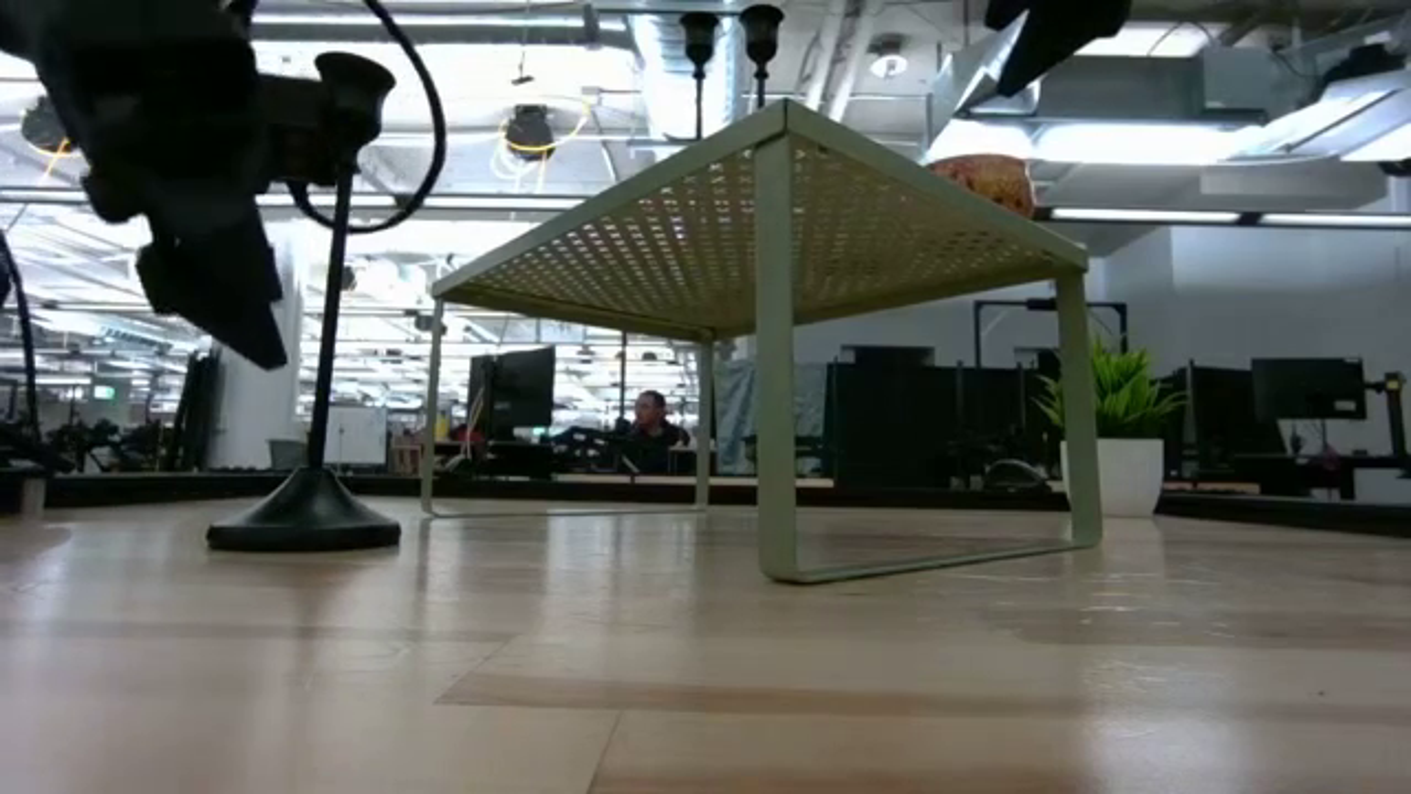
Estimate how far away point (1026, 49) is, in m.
0.449
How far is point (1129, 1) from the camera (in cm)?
44.5
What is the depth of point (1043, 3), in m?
0.450
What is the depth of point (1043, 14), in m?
0.448
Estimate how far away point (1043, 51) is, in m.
0.444
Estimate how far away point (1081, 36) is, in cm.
43.8
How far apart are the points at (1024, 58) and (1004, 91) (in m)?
0.023
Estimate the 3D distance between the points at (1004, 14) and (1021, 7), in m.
0.009
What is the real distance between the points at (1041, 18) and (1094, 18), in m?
0.030
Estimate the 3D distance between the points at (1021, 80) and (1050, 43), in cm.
2.7
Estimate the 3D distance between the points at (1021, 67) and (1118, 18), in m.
0.068
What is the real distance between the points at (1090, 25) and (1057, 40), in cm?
1.9
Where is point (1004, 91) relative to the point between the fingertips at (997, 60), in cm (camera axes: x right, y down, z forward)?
1.8, 0.3, 3.4
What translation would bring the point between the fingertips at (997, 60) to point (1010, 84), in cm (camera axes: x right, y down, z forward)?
2.1, 0.0, 3.3
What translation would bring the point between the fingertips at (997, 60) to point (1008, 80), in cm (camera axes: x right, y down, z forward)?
2.0, -0.3, 3.3
